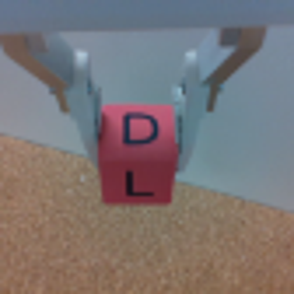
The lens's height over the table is 31.1 cm.
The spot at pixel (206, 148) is 4.6 cm above the table.
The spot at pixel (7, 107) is 3.4 cm above the table.
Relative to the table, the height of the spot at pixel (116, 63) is 11.3 cm.
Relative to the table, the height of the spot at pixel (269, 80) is 13.8 cm.
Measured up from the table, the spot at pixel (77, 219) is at 0.0 cm.
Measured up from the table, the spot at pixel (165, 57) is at 13.3 cm.
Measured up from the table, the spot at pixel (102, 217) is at 0.0 cm.
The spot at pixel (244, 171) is 3.0 cm above the table.
